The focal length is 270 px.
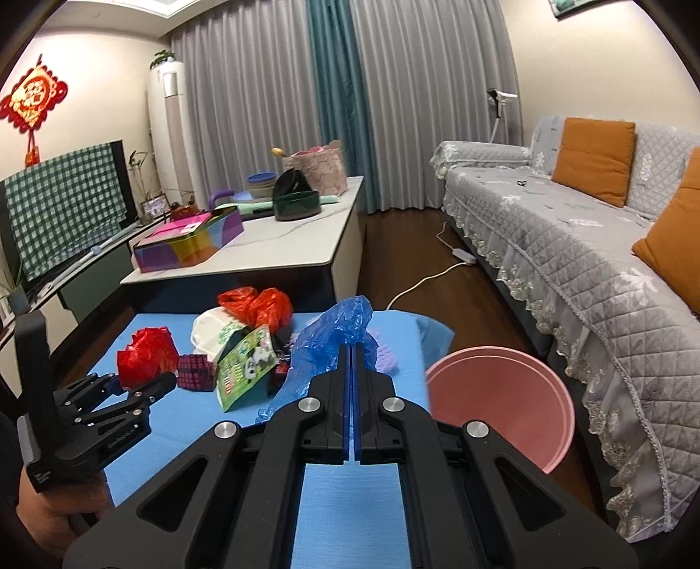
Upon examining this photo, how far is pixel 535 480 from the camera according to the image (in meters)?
0.041

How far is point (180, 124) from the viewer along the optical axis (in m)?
1.545

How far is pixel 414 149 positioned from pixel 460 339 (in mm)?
1714

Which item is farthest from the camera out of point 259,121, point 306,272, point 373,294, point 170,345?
point 259,121

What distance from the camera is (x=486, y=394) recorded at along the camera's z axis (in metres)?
0.418

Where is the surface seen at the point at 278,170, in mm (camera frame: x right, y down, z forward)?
(-604, -991, 2081)

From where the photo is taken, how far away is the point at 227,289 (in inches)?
19.14

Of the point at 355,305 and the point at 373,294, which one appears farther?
the point at 373,294

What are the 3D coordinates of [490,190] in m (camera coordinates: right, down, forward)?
(0.545, -0.377, 0.892)

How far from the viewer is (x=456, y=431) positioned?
0.069m

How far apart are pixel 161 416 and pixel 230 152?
235.1 cm

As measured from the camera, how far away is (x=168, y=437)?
0.264 m

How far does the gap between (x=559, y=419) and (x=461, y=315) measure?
0.656 meters

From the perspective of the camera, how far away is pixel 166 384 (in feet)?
0.588

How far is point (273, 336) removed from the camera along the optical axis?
38.7 centimetres

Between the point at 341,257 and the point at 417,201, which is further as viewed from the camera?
the point at 417,201

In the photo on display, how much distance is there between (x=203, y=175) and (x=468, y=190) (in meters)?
2.184
